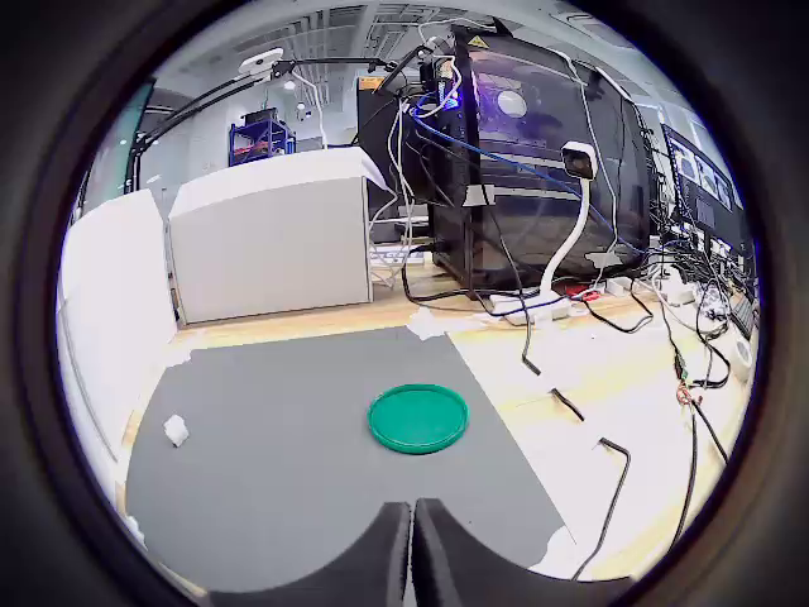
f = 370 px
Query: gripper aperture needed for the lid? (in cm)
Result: 8.3 centimeters.
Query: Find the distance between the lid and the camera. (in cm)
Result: 29.5 centimeters.
